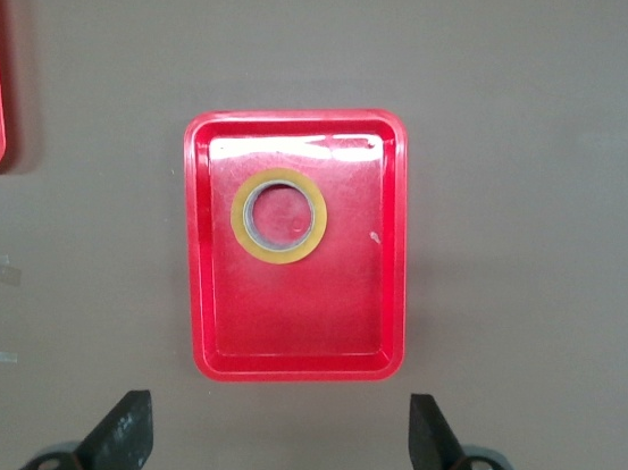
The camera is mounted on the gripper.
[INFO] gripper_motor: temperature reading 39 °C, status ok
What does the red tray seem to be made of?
It seems to be made of shiny plastic.
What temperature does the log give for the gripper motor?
The log gives the gripper motor temperature as 39 °C.
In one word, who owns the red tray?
I can't tell who owns it from the photo.
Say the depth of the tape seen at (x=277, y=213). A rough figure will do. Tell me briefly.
559 mm from the camera.
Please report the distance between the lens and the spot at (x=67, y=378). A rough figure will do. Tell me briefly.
583 mm or so.
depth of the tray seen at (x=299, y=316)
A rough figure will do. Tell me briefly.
About 571 mm.
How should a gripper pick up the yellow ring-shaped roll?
Grip it gently by its sides.
